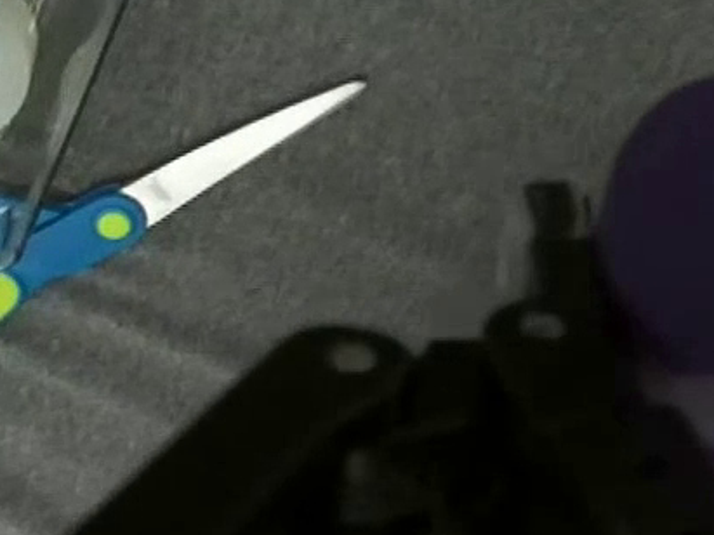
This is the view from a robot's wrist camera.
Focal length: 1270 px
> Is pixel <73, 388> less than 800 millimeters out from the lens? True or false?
true
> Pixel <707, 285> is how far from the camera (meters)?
about 0.132 meters
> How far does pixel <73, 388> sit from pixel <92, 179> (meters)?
about 0.093 meters
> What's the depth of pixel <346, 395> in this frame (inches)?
about 4.5 inches
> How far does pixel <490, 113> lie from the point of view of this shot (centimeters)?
about 41.8 centimeters
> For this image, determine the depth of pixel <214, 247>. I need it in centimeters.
about 44.6 centimeters
